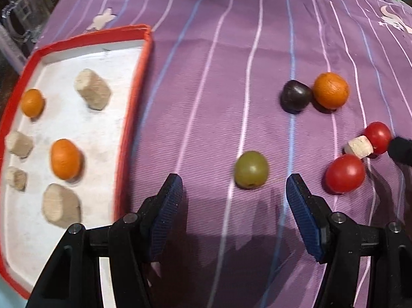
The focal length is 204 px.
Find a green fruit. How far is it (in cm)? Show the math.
Location: (251, 169)
Opposite edges: (251, 150), (251, 189)
Apparent span = 189 − 150 = 39 px
True span ≈ 2.8 cm
Depth = focal length × true span / apparent span = 204 × 2.8 / 39 = 14.6 cm
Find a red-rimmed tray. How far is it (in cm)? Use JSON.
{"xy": [135, 99], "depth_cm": 15.2}
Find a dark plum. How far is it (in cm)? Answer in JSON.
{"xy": [295, 97], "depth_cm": 17.1}
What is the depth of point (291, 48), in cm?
22.0
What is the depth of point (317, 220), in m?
0.07
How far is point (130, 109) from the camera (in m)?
0.14
